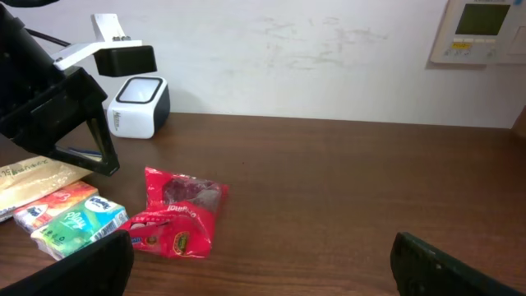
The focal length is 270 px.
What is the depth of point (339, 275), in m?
0.274
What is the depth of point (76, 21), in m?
0.558
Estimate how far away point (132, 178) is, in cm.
40.5
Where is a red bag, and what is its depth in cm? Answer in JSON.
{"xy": [170, 229], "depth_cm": 27.1}
